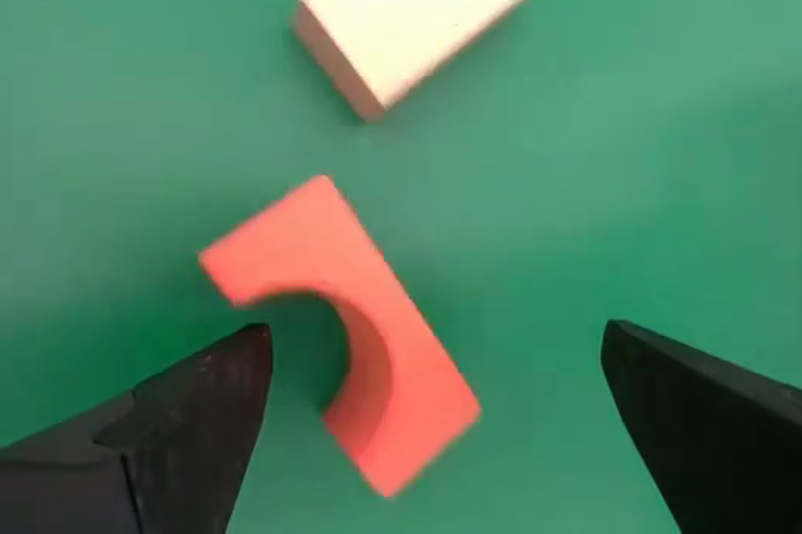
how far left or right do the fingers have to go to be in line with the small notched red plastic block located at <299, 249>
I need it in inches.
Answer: Left by 1.1 inches
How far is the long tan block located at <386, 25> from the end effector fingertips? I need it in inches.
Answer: 3.0 inches
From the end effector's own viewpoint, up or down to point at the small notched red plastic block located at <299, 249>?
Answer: Up
